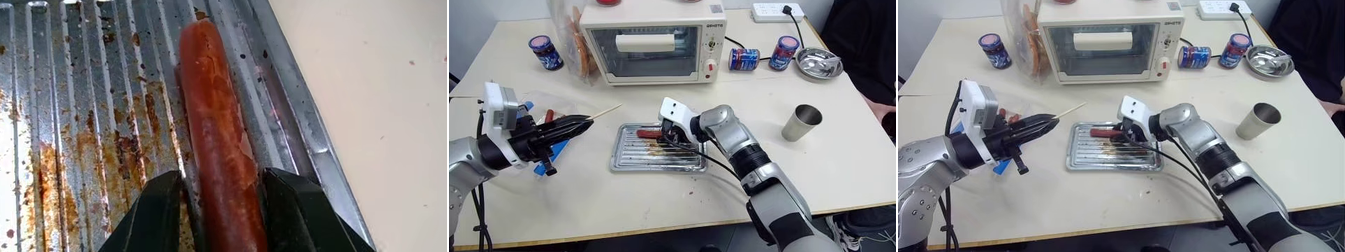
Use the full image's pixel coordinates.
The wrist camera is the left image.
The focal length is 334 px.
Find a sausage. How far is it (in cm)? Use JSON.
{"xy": [221, 207], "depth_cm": 8.6}
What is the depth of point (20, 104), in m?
0.115
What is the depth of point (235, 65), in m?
0.130
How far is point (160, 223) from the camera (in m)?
0.072
